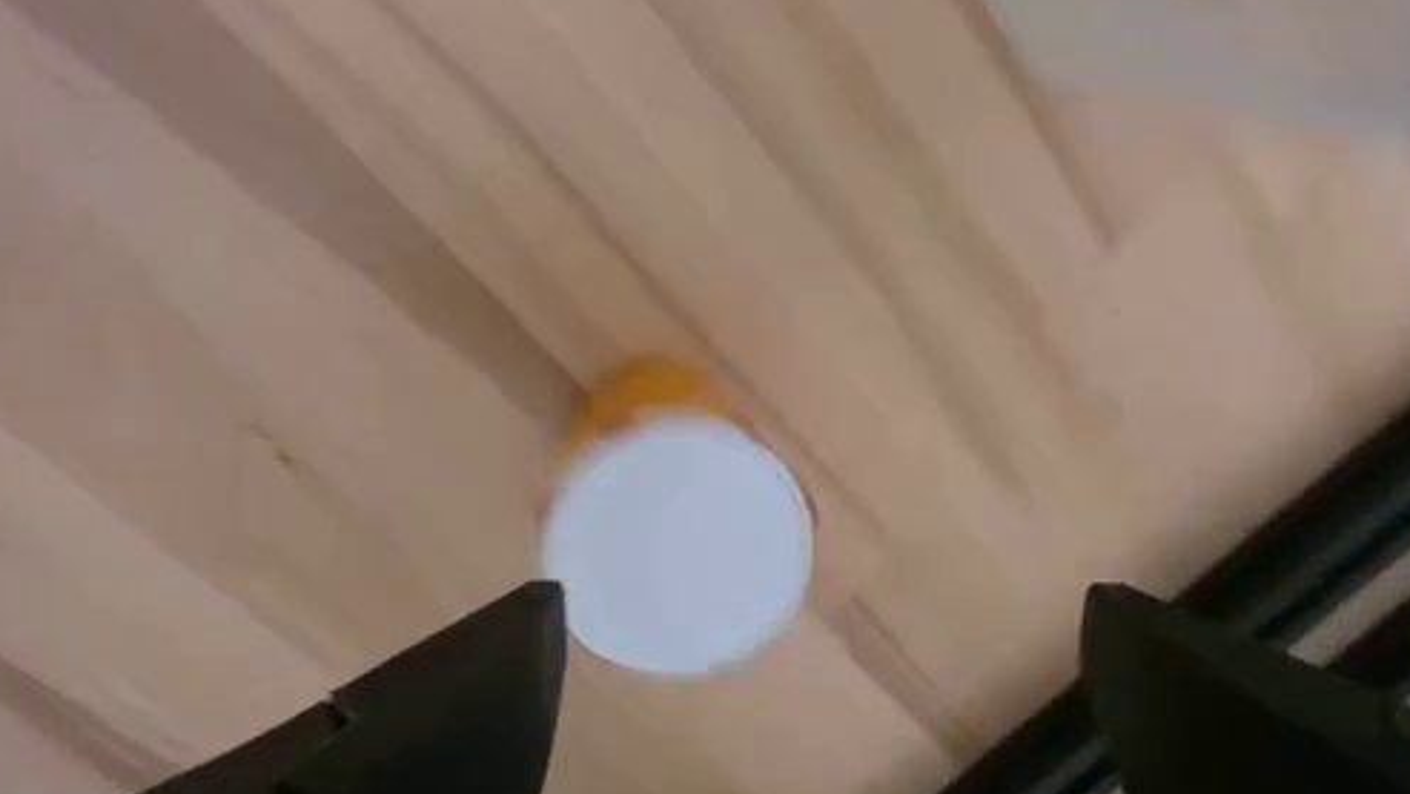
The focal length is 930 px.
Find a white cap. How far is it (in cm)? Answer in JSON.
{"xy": [680, 514], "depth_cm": 15.8}
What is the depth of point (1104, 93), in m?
0.215
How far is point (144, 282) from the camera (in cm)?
19.5
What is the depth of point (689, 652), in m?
0.162
